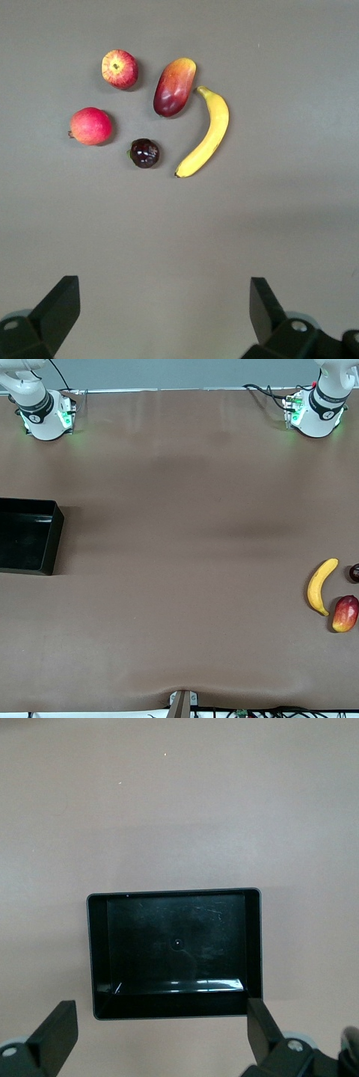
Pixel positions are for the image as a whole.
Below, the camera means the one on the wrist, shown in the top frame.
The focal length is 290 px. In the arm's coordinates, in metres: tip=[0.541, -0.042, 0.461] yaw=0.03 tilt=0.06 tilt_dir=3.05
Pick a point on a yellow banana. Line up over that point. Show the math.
Yellow banana: pixel (206, 135)
Spot straight below the gripper: (190, 194)
Error right in the image ~ 0.035 m
Error up in the image ~ 0.122 m
Image right, in the arm's axes = (cos(yaw), sin(yaw)) = (cos(0.03), sin(0.03)) = (1.000, 0.030)
Image up, in the arm's axes = (-sin(yaw), cos(yaw)) = (-0.030, 1.000)
Move = error right * image right + error up * image up = 0.035 * (1.000, 0.030) + 0.122 * (-0.030, 1.000) = (0.031, 0.123) m
Goal = tip + move = (0.541, -0.042) + (0.031, 0.123) = (0.572, 0.081) m
Distance to move = sqrt(0.031**2 + 0.123**2) = 0.127 m
Lined up already (within 0.02 m)? 0.127 >= 0.02, so no
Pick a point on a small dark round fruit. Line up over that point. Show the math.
Small dark round fruit: pixel (144, 152)
Spot straight below the gripper: (190, 194)
Error right in the image ~ -0.087 m
Error up in the image ~ 0.091 m
Image right, in the arm's axes = (cos(yaw), sin(yaw)) = (cos(0.03), sin(0.03)) = (1.000, 0.030)
Image up, in the arm's axes = (-sin(yaw), cos(yaw)) = (-0.030, 1.000)
Move = error right * image right + error up * image up = -0.087 * (1.000, 0.030) + 0.091 * (-0.030, 1.000) = (-0.090, 0.088) m
Goal = tip + move = (0.541, -0.042) + (-0.090, 0.088) = (0.451, 0.046) m
Distance to move = sqrt((-0.090)**2 + 0.088**2) = 0.126 m
Lined up already (within 0.02 m)? 0.126 >= 0.02, so no
